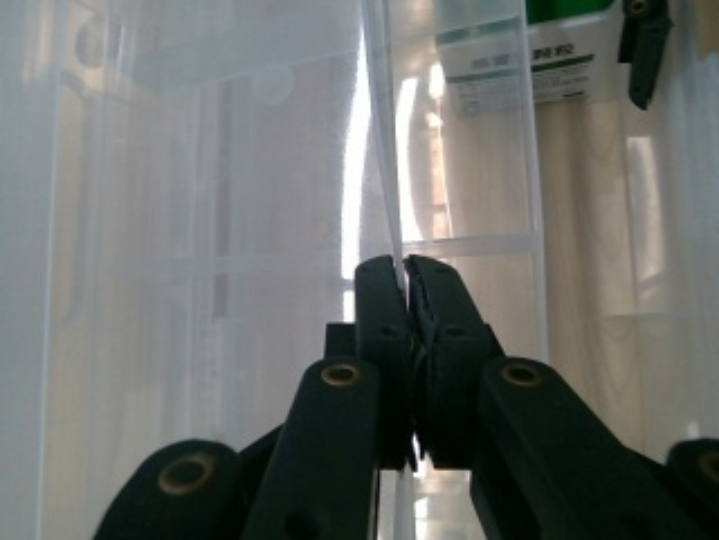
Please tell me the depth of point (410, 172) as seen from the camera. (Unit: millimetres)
296 mm

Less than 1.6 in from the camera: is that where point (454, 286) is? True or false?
False

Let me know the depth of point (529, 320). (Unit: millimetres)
277 mm

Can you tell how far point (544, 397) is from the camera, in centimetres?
6.8 cm

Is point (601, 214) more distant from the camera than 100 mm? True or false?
True

